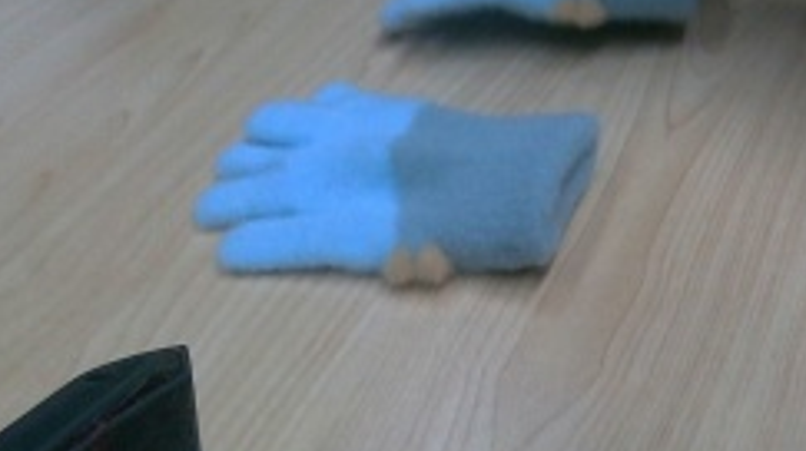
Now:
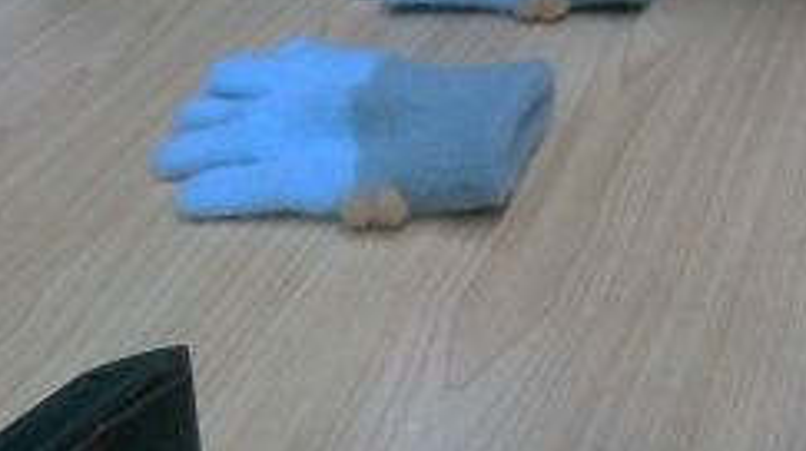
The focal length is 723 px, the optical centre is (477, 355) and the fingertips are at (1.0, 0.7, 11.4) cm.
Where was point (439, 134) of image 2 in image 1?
[482, 191]
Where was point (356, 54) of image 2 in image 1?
[395, 102]
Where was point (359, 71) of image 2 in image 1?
[399, 120]
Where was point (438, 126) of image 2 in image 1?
[481, 182]
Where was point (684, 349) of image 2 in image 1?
[737, 424]
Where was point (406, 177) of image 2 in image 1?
[448, 235]
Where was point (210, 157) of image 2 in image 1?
[250, 208]
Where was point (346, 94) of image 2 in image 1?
[386, 145]
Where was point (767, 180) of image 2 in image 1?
out of view
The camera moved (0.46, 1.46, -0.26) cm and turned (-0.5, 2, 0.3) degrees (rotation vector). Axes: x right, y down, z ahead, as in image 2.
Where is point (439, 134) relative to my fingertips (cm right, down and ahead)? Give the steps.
Same point in image 1: (482, 191)
Lens distortion: small
With the camera's turn undone = (482, 191) rotated by (0.5, -2, -0.3) degrees = (456, 184)
Disparity in y = 184 − 134 = 50 px
Pixels from centre = 184 − 355 = -171 px
Depth = (focal length × move down − pixels from centre × move ahead) ÷ disparity = (723 × 1.46 − (-171) × (-0.26)) ÷ 50 = (1055.58 − 44.46) ÷ 50 = 1011.12 ÷ 50 = 20.2 cm
Right of the camera = (x − centre x) × depth ÷ focal length = (439 − 477) × 20.2 ÷ 723 = -1.1 cm
Down from the camera = (y − centre y) × depth ÷ focal length = (134 − 355) × 20.2 ÷ 723 = -6.2 cm
Offset = (right, down, depth) − fingertips = (-1.1, -6.2, 20.2) − (1.0, 0.7, 11.4) = (-2.1, -6.9, 8.8) cm
Would closing now pinch that exact spot? no
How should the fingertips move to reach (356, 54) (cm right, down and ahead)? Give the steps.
Same point in image 1: (395, 102)
Lens distortion: small
With the camera's turn undone = (395, 102) rotated by (0.5, -2, -0.3) degrees = (368, 94)
Disparity in y = 94 − 54 = 40 px
Pixels from centre = 94 − 355 = -261 px
Depth = (focal length × move down − pixels from centre × move ahead) ÷ disparity = (723 × 1.46 − (-261) × (-0.26)) ÷ 40 = (1055.58 − 67.86) ÷ 40 = 987.72 ÷ 40 = 24.7 cm
Right of the camera = (x − centre x) × depth ÷ focal length = (356 − 477) × 24.7 ÷ 723 = -4.1 cm
Down from the camera = (y − centre y) × depth ÷ focal length = (54 − 355) × 24.7 ÷ 723 = -10.3 cm
Offset = (right, down, depth) − fingertips = (-4.1, -10.3, 24.7) − (1.0, 0.7, 11.4) = (-5.1, -11.0, 13.3) cm
Would closing now pinch that exact spot? no
